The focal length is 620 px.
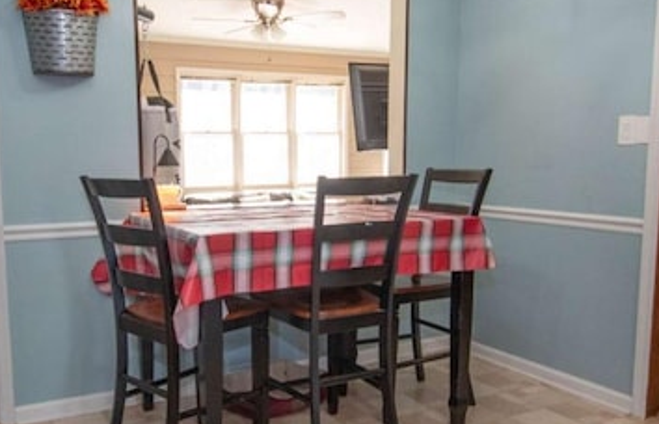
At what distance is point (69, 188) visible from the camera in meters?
2.49

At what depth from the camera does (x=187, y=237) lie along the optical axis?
192 cm

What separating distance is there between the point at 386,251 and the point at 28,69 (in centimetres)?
156

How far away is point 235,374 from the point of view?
9.73 ft

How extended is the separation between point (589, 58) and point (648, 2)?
12.3 inches

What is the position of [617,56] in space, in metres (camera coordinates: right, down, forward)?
(1.19, -0.65, 2.78)

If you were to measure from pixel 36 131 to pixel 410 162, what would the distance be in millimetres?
1916

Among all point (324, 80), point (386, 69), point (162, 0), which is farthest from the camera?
point (324, 80)

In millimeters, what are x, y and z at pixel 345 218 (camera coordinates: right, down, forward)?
(55, 27, 2481)

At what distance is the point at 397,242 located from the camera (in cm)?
219

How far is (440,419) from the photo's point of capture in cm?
264

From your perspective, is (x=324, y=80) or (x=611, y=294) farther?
(x=324, y=80)

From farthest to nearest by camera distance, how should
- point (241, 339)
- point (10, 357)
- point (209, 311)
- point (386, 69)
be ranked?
1. point (386, 69)
2. point (241, 339)
3. point (10, 357)
4. point (209, 311)

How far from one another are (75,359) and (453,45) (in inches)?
99.4

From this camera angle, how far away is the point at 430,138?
3.51 m

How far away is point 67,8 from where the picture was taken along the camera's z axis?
2269mm

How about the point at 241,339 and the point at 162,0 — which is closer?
the point at 241,339

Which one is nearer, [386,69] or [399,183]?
[399,183]

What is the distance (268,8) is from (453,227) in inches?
138

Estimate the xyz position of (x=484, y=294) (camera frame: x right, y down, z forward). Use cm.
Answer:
(82, 44, 345)

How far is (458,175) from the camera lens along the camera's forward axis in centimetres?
276

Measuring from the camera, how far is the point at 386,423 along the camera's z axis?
230 cm

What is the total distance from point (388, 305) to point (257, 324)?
1.53 feet
